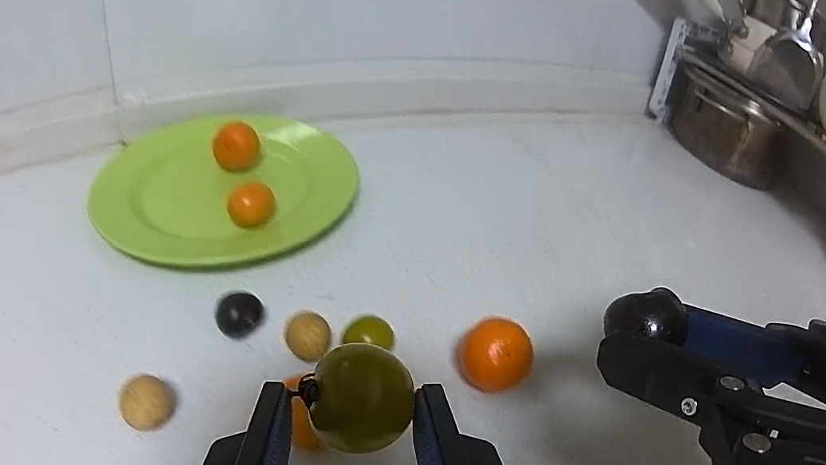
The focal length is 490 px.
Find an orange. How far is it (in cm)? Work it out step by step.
Position in the image: (493, 356)
Edge pixels: (466, 381), (523, 330)
Size in the image = sqrt((523 - 466)^2 + (381 - 330)^2) = 76 px
Actual size: about 4.1 cm
Depth = focal length * actual size / size in the image = 490 * 4.1 / 76 = 26.4 cm
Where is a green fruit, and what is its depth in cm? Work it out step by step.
Position in the image: (359, 395)
Edge pixels: (320, 437), (397, 359)
Size in the image = sqrt((397 - 320)^2 + (437 - 359)^2) = 110 px
Actual size: about 2.7 cm
Depth = focal length * actual size / size in the image = 490 * 2.7 / 110 = 12.0 cm
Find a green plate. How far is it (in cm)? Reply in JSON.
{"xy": [159, 196], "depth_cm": 37.4}
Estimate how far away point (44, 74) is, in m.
0.383
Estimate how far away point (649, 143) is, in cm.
54.8
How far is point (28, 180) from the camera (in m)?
0.403
